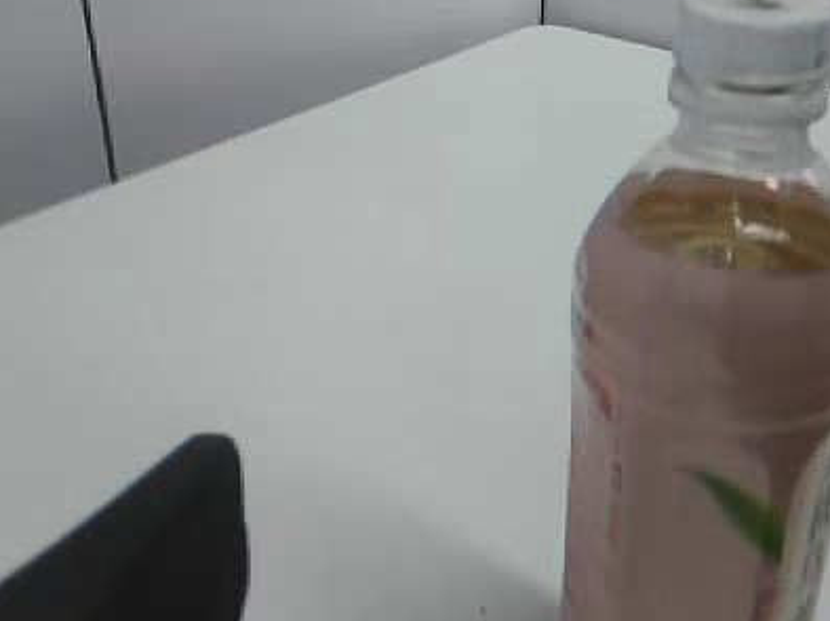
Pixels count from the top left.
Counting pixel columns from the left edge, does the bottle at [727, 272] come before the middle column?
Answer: no
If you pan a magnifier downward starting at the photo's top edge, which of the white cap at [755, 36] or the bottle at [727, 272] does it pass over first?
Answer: the white cap
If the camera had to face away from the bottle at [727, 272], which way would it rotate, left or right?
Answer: left
